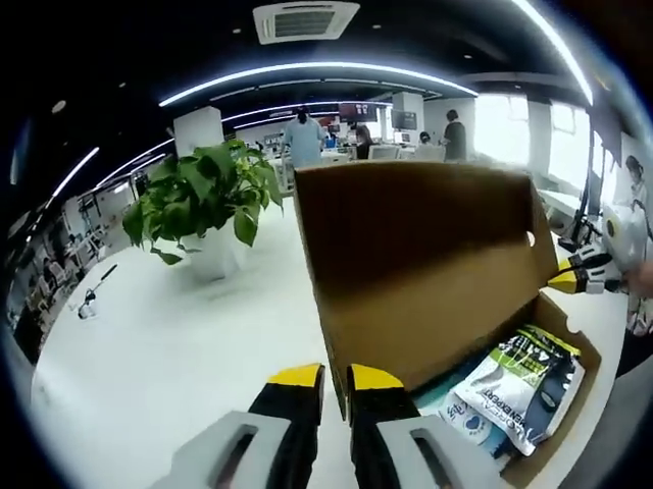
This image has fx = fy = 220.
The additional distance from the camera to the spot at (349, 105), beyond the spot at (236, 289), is 2.04 m.
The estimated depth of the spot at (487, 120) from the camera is 3.00 m.
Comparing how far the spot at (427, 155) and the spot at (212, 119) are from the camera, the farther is the spot at (212, 119).
